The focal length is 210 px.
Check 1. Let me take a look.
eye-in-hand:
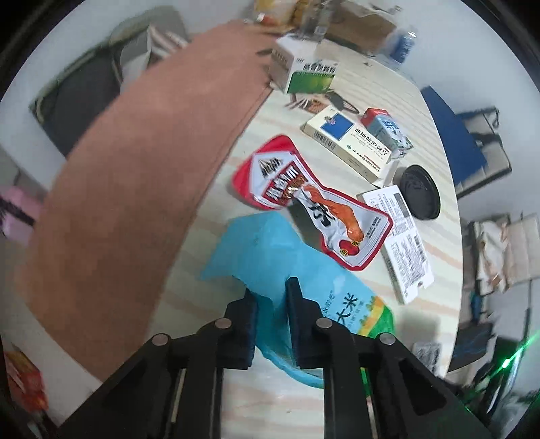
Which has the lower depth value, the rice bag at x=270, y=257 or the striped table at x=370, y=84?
rice bag
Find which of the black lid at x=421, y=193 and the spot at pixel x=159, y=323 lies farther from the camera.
black lid at x=421, y=193
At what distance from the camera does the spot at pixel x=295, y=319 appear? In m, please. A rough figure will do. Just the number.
0.09
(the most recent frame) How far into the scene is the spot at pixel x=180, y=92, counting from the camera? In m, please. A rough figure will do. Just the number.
0.32
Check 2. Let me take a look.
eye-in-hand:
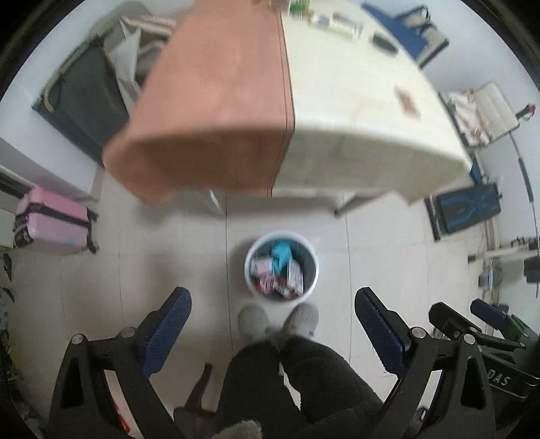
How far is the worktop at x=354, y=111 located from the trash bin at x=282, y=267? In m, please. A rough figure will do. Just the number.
0.58
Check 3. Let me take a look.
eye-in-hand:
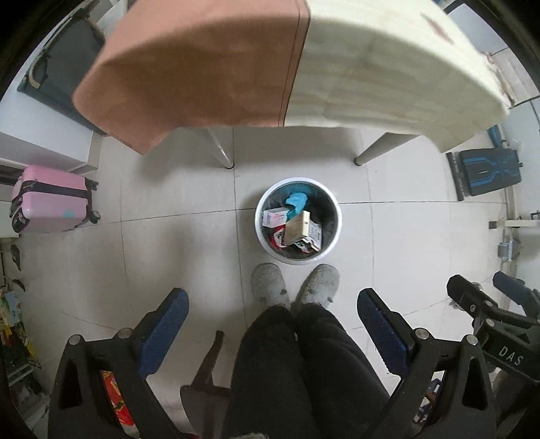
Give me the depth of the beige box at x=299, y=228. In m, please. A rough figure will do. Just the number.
0.57
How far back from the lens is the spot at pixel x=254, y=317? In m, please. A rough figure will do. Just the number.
0.85
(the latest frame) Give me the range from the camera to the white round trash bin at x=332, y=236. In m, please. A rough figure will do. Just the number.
0.58
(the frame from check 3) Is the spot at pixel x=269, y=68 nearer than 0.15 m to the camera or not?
no
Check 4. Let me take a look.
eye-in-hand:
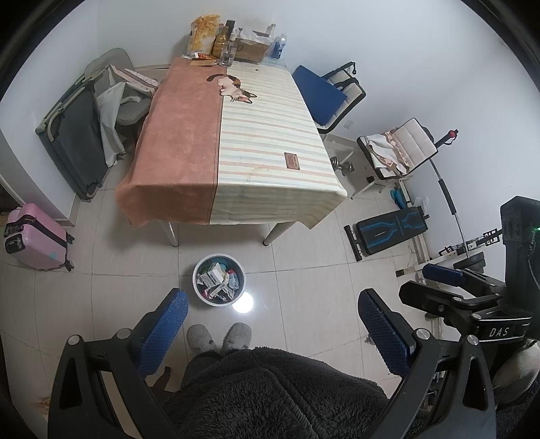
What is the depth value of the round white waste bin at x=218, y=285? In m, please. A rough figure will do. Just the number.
0.92
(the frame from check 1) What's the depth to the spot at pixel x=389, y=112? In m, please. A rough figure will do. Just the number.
0.43
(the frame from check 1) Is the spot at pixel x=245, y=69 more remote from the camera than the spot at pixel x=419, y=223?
yes
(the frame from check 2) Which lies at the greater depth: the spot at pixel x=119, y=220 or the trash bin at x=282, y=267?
spot at pixel x=119, y=220
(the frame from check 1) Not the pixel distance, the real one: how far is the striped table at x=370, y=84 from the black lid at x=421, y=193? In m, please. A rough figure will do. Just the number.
0.40
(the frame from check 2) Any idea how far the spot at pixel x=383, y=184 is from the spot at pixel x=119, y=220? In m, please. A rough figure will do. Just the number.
1.22
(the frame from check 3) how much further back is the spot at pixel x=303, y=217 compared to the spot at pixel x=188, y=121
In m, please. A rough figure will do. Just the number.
0.24
